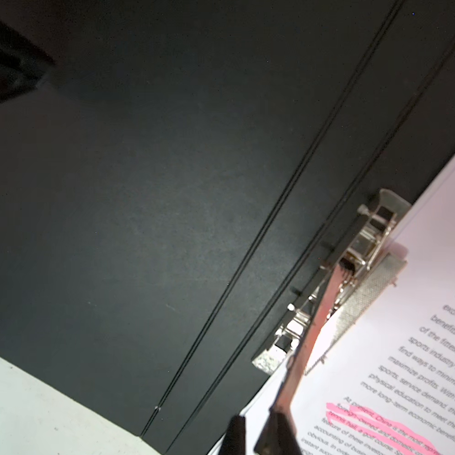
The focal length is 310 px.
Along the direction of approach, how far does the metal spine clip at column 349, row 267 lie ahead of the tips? 4.9 cm
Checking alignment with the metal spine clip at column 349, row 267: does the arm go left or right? Right
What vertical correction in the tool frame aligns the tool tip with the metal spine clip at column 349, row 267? Up by 2.6 cm
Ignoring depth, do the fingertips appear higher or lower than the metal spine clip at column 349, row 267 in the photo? Lower
